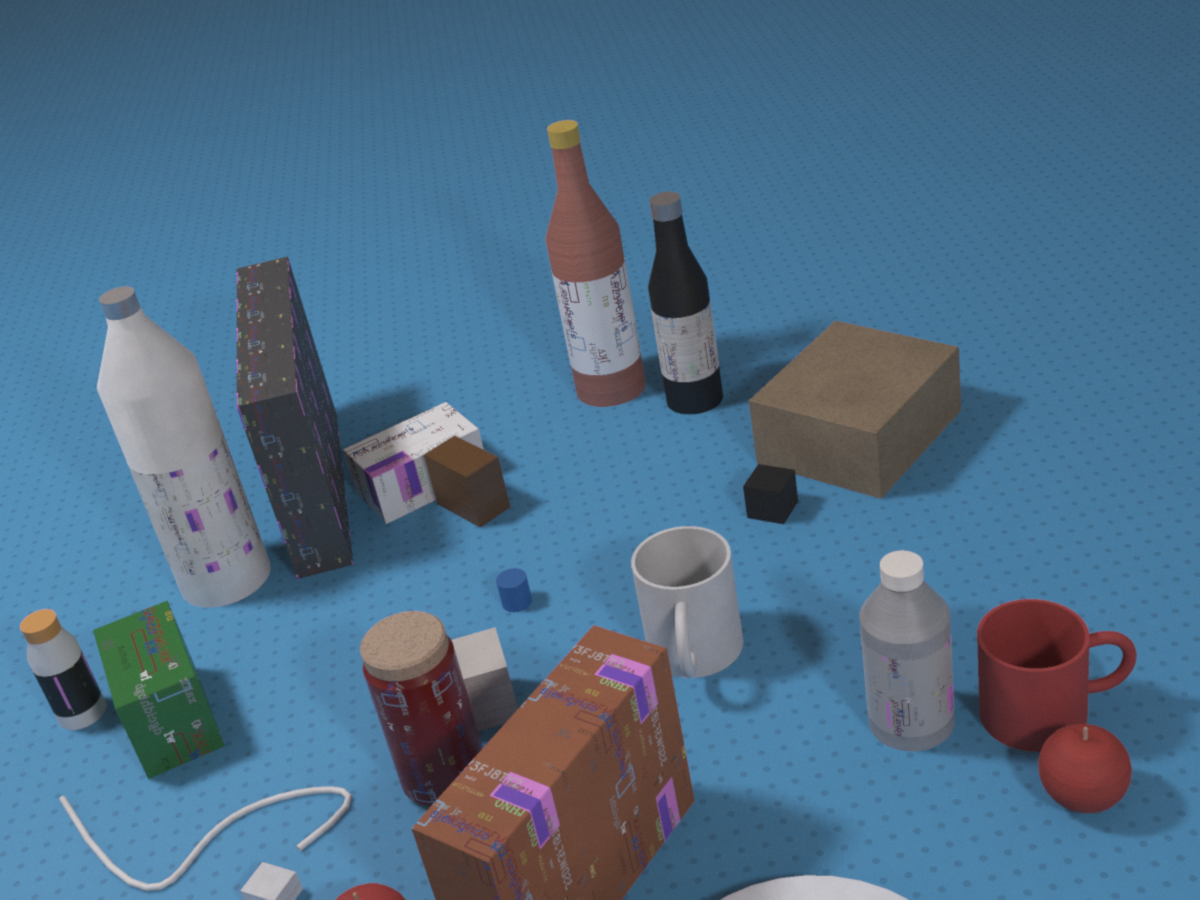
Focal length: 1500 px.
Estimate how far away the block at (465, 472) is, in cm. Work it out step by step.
Physical size ≈ 9.4 cm
Edge pixels: (455, 436), (480, 527)
Apparent size = √((480 - 455)² + (527 - 436)²) = 94 px
Distance = focal length · physical size / apparent size = 1500 · 9.4 / 94 = 150.0 cm
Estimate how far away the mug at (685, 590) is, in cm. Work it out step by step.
Physical size ≈ 12.3 cm
Edge pixels: (675, 527), (700, 676)
Apparent size = √((700 - 675)² + (676 - 527)²) = 151 px
Distance = focal length · physical size / apparent size = 1500 · 12.3 / 151 = 122.2 cm
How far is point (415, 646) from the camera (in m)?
1.084
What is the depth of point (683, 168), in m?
2.065
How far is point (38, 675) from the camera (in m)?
1.263
